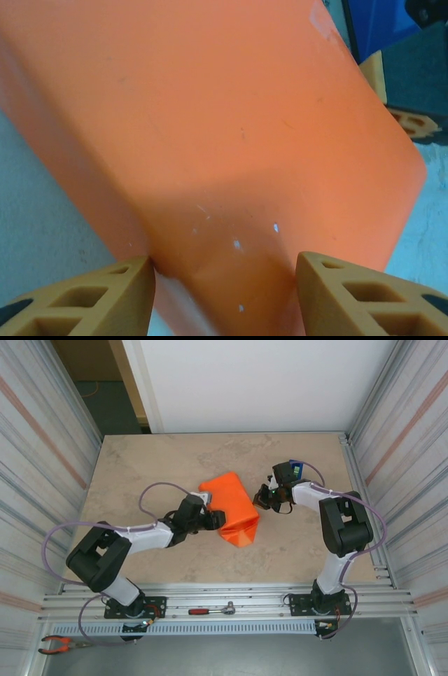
tool-frame planar fingertip move to the paper at <211, 126>: left by 0.004 m; up by 0.043 m
remaining gripper advance to the paper at <211, 126>: 0.022 m
